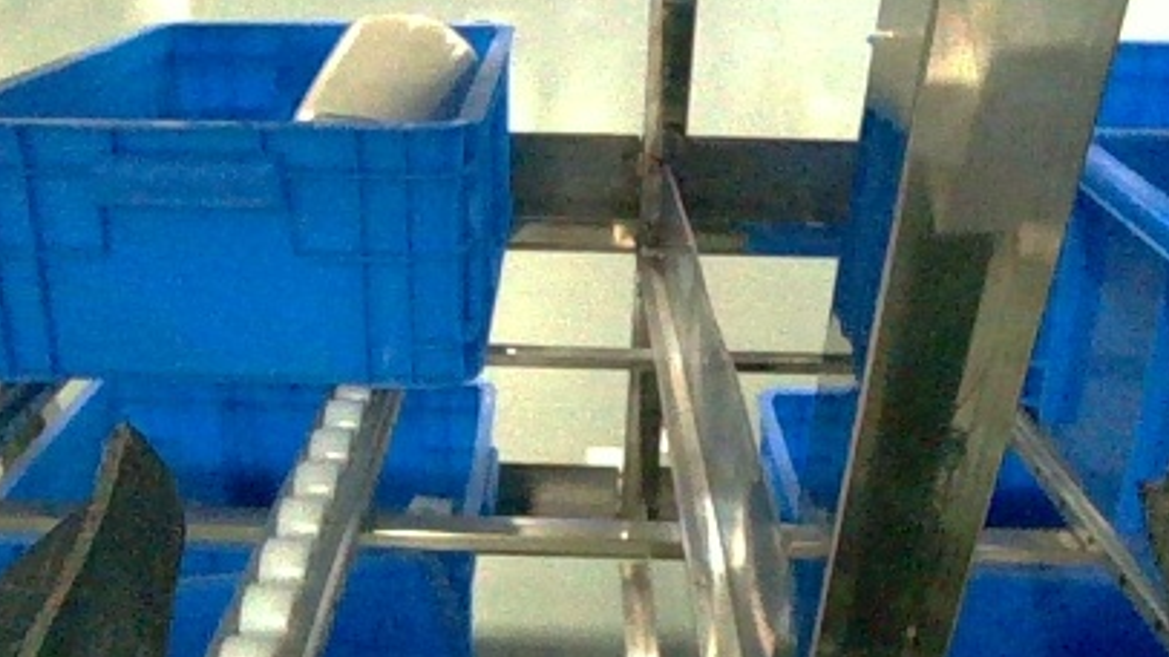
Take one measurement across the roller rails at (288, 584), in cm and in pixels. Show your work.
True size ≈ 4.3 cm
Opposite edges: (248, 568), (333, 603)
Size in the image = √((333 - 248)² + (603 - 568)²) = 92 px
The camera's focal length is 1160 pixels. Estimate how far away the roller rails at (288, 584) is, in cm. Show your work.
Depth = focal length · true size / size in the image = 1160 · 4.3 / 92 = 54.2 cm
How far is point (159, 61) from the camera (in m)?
1.015
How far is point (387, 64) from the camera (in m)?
0.930
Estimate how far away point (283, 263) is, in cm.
66.6
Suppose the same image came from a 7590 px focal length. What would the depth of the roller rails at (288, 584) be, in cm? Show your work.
Depth = focal length · true size / size in the image = 7590 · 4.3 / 92 = 354.8 cm
